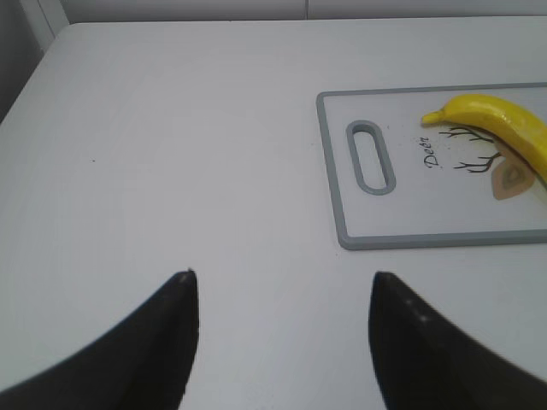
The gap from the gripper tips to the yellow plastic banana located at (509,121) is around 41.6 cm.
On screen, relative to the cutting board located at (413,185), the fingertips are lower.
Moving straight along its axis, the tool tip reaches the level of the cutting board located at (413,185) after 30.1 cm.
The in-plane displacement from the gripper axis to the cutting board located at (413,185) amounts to 13.5 cm right and 7.0 cm down.
